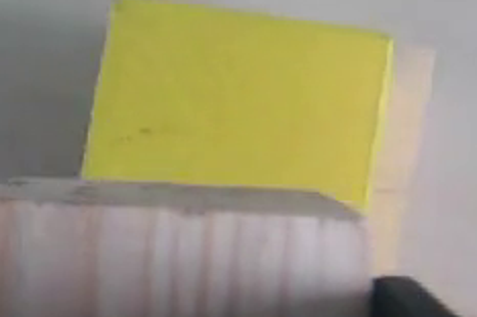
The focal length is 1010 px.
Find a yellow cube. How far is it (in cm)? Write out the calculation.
Location: (213, 97)
Endpoints: (98, 86), (380, 122)
Size in the image = √((380 - 98)² + (122 - 86)²) = 284 px
True size ≈ 5.9 cm
Depth = focal length · true size / size in the image = 1010 · 5.9 / 284 = 21.0 cm
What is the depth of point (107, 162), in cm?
21.2
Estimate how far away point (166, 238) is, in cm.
10.6
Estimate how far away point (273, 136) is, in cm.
20.4
